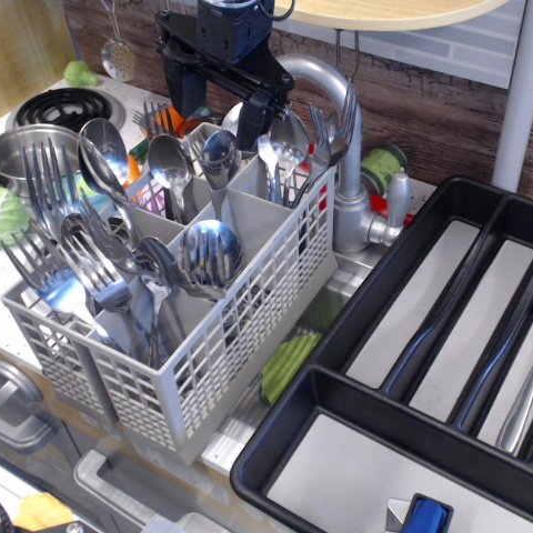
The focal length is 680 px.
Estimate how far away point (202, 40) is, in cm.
41.7
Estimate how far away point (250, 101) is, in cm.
42.9
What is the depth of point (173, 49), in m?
0.440
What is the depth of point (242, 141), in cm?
46.0
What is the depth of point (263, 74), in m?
0.420
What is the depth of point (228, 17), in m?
0.394
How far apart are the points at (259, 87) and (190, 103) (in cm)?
7.2
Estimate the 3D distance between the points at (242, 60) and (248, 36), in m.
0.016
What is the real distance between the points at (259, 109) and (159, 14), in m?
0.090
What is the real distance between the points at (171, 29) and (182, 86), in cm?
3.9
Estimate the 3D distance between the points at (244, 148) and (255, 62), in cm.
6.2
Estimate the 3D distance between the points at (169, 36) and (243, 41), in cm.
6.2
